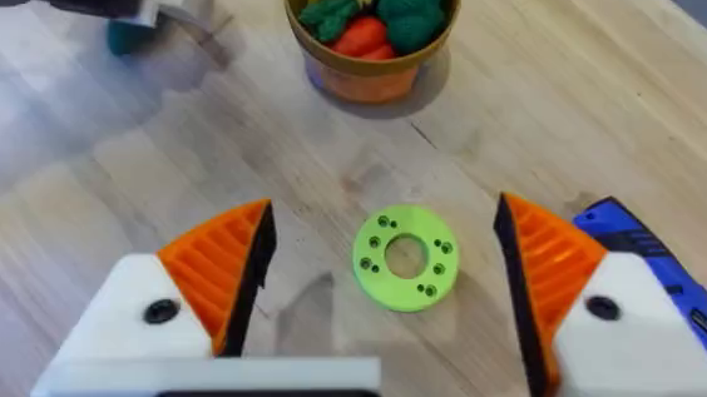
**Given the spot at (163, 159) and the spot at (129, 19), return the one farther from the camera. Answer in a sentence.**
Out of the spot at (163, 159) and the spot at (129, 19), the one further from the camera is the spot at (163, 159).

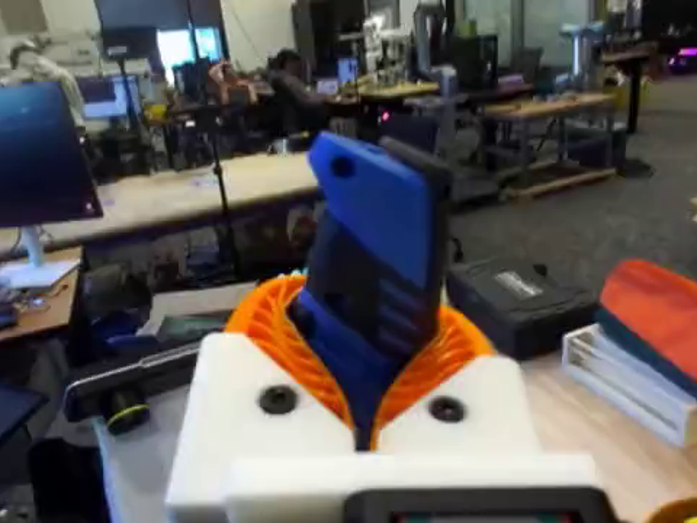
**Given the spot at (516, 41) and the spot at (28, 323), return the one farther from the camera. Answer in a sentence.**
Out of the spot at (516, 41) and the spot at (28, 323), the one further from the camera is the spot at (516, 41).

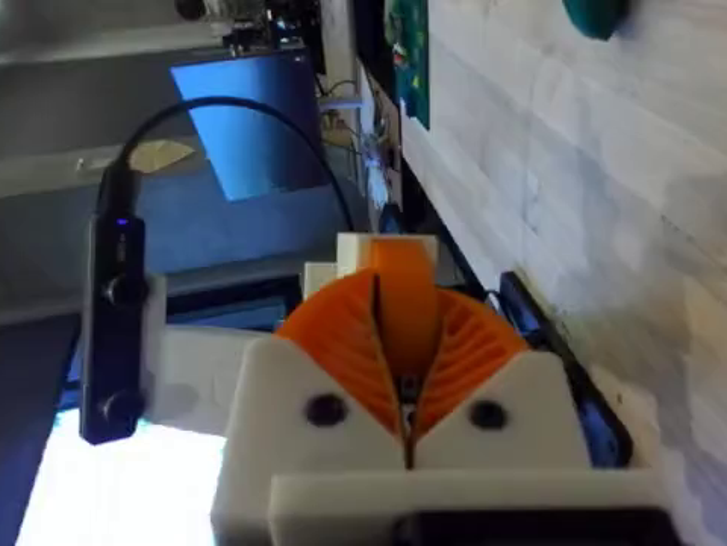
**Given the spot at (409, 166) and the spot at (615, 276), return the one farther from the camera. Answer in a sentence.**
Out of the spot at (409, 166) and the spot at (615, 276), the one further from the camera is the spot at (409, 166).

